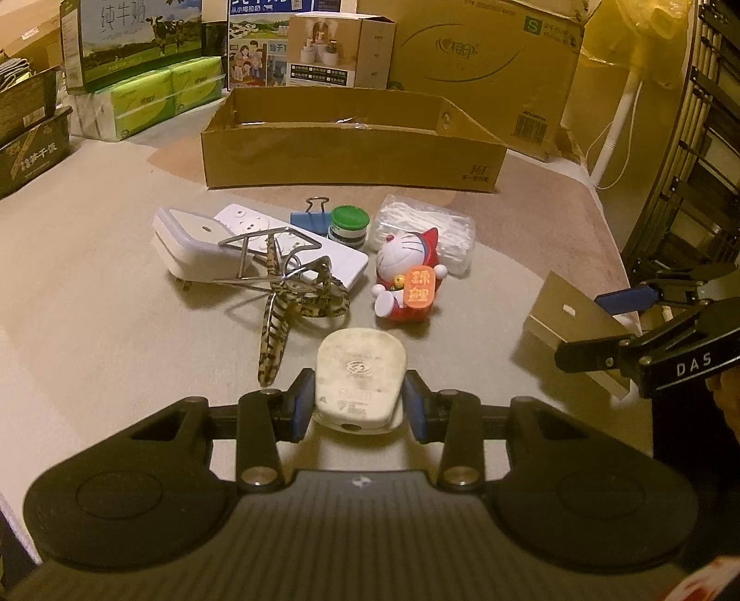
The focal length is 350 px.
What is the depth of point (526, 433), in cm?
7.2
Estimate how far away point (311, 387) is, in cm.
13.0
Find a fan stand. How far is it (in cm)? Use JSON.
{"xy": [615, 120], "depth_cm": 72.1}
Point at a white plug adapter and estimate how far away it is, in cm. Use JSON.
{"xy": [361, 375], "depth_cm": 14.6}
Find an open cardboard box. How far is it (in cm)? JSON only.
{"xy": [352, 157], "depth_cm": 33.6}
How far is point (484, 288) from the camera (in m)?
0.28
